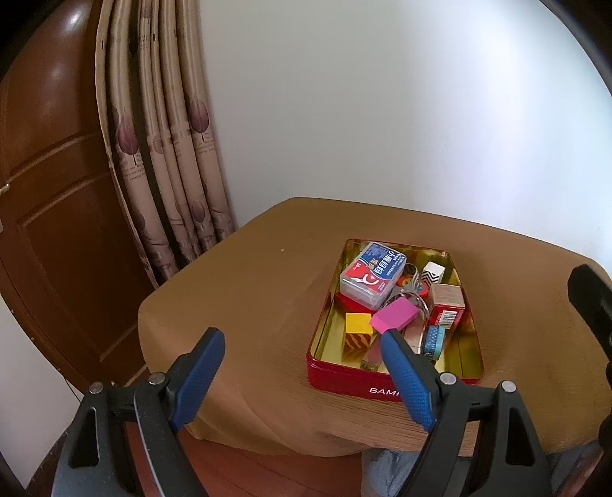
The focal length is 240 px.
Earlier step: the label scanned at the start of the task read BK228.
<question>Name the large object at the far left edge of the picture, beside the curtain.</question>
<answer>A brown door</answer>
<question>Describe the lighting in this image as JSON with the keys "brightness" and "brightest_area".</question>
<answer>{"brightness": "well lit", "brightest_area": "wall at the upper right"}</answer>
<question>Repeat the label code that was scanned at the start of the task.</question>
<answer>BK228</answer>
<question>depth from camera for the pink block at <394, 314>
Give it in m.</question>
<answer>~0.247 metres</answer>
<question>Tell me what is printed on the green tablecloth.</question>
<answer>The tablecloth is brown and looks plain.</answer>
